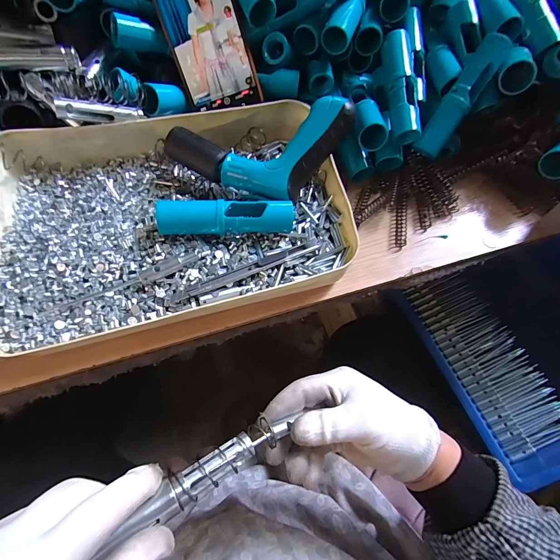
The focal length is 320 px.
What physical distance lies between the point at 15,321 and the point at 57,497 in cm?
15.6

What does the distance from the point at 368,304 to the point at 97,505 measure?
0.578 m

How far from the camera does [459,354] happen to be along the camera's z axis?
0.530 meters

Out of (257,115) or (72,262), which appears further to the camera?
(257,115)

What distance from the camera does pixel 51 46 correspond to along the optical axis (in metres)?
0.318

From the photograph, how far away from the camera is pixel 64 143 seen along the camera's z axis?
33.5 centimetres

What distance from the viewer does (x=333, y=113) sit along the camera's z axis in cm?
29.3

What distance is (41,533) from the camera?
0.155 meters

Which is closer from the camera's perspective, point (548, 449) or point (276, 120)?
point (276, 120)

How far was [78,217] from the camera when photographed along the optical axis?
0.319 metres

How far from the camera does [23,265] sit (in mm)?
283

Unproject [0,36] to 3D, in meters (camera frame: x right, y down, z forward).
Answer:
(-0.261, -0.228, 0.304)

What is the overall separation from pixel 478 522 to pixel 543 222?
0.999ft

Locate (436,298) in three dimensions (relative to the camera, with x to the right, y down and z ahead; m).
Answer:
(0.272, 0.032, 0.564)

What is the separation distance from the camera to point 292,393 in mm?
272

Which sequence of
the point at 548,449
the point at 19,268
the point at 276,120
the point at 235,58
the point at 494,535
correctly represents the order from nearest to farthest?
1. the point at 494,535
2. the point at 19,268
3. the point at 235,58
4. the point at 276,120
5. the point at 548,449

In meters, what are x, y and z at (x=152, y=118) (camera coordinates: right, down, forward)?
(-0.132, -0.167, 0.336)

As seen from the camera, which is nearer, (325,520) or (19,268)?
(19,268)

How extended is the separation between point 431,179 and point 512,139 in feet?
0.358

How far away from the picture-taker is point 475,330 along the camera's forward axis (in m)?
0.545

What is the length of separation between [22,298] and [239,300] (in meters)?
0.181

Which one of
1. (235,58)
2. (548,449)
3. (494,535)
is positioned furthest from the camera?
(548,449)

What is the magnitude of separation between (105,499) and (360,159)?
374 mm
